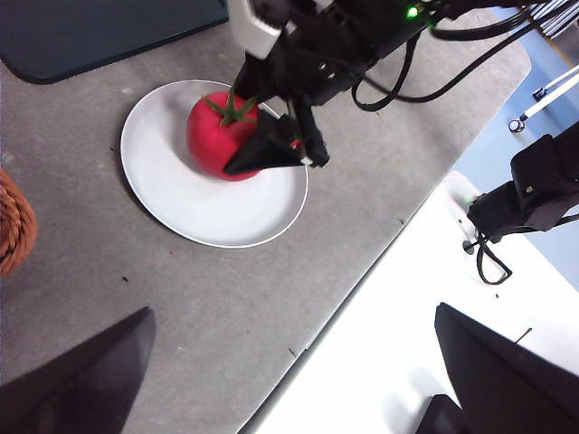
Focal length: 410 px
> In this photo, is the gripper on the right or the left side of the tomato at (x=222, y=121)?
right
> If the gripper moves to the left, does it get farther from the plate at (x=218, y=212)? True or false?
false
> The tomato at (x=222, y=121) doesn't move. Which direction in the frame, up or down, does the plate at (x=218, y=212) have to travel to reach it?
up
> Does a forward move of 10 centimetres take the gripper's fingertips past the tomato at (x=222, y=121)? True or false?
false
